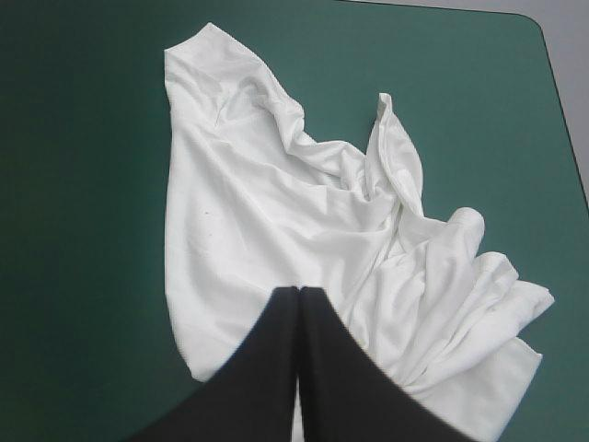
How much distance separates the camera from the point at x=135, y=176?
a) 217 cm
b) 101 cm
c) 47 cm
c
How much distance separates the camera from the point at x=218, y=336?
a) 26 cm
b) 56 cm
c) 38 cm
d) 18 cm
c
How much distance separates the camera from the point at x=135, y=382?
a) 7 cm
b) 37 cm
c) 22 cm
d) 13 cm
b
